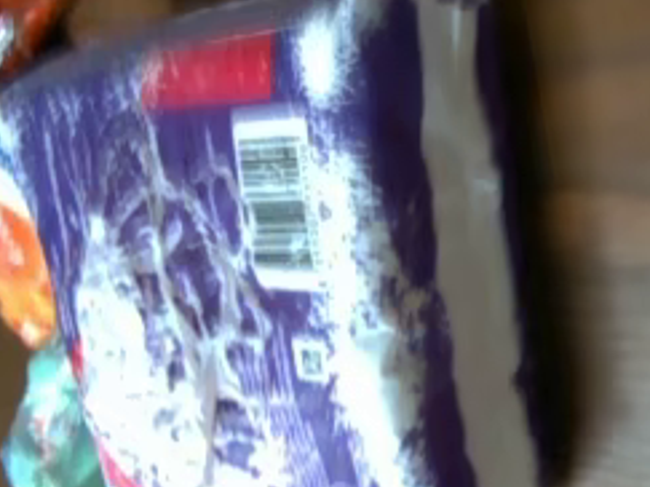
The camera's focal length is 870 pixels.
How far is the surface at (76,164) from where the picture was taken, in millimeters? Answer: around 213 mm
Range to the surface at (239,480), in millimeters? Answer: around 197 mm
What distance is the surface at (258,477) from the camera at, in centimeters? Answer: around 19.3 cm
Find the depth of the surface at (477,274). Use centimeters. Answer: around 17.7 cm
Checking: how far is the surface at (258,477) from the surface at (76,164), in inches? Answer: around 3.2 in
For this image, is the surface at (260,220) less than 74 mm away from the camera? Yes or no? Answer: no
